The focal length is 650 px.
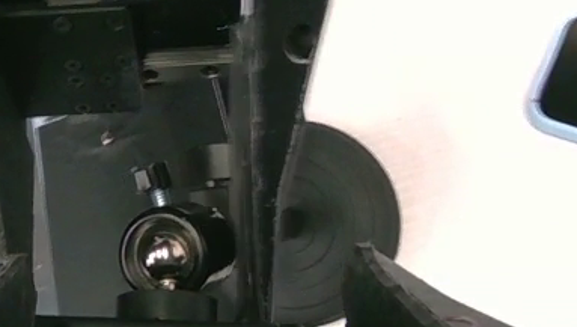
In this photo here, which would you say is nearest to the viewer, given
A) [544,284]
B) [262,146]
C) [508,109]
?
[262,146]

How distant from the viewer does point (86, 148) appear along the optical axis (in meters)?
0.412

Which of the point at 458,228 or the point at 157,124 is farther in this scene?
the point at 157,124

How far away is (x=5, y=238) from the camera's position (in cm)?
16.6

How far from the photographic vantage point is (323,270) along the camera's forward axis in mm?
364

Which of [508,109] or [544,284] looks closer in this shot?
[544,284]

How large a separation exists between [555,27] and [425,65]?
0.076 m

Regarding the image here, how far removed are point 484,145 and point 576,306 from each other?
97mm

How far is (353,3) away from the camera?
431 millimetres

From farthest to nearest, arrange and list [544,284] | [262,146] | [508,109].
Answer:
[508,109]
[544,284]
[262,146]

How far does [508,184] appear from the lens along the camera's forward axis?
0.376 metres

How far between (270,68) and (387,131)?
9.56 inches

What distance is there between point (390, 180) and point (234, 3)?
221 millimetres

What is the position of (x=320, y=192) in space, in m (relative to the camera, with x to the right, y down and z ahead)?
(0.017, 0.017, 0.381)

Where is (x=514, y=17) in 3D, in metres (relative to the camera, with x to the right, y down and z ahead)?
(0.133, -0.087, 0.414)

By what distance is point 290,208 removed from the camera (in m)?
0.379

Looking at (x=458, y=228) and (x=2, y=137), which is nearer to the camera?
(x=2, y=137)

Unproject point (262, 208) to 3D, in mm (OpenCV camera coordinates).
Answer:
(-7, 12, 173)

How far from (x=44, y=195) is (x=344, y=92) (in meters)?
0.201

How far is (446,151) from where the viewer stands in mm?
387

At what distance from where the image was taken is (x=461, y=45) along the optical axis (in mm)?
411

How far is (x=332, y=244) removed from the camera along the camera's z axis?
369 mm

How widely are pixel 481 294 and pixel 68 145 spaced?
264mm
